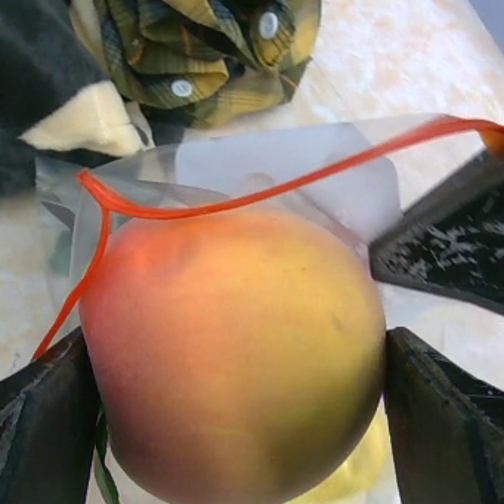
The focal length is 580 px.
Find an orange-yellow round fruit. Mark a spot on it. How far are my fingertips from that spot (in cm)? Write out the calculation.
Where the fingertips would meet: pixel (246, 342), depth ≈ 14.9 cm
Orange-yellow round fruit: pixel (232, 325), depth ≈ 11.1 cm
Ahead = object depth − fingertip depth = 11.1 − 14.9 = -3.8 cm
Right of the fingertips ≈ -0.3 cm
Down from the fingertips ≈ -0.8 cm
Straight-line distance = √(ahead² + right² + down²) = √((-3.8)² + (-0.3)² + (-0.8)²) = 3.9 cm
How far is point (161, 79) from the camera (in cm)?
34.7
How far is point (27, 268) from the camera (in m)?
0.34
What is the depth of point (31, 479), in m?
0.09
